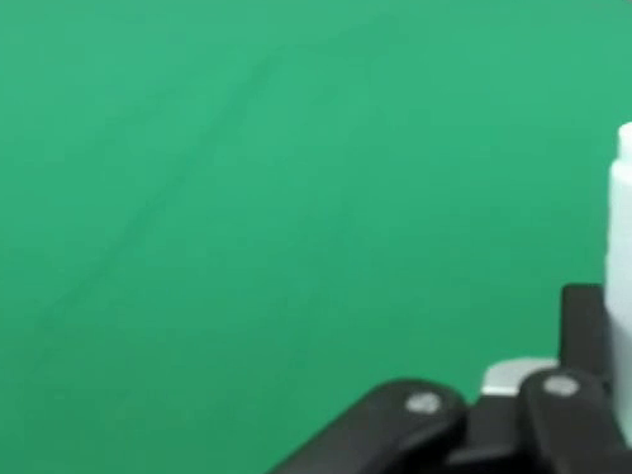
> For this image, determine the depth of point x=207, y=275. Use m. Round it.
0.43 meters.
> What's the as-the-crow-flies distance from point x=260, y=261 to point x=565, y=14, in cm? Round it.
46 centimeters.
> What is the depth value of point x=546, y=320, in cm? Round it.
41 centimeters.
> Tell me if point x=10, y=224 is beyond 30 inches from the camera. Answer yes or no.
No.
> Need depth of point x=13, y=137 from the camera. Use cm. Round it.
53 centimeters.
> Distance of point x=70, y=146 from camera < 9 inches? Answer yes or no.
No.
